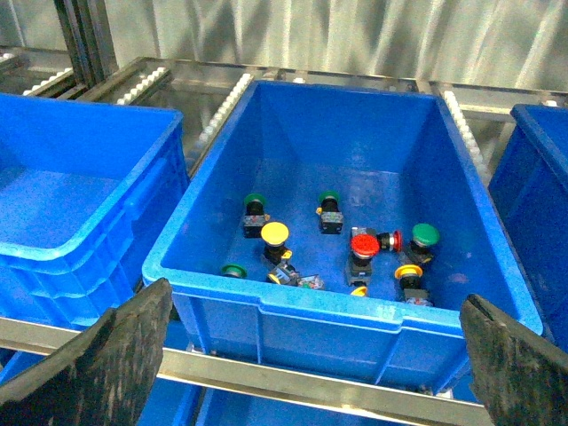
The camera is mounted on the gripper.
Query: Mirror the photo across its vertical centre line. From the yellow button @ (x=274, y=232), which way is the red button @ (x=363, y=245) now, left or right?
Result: left
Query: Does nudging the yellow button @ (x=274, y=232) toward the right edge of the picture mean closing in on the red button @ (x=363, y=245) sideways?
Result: yes
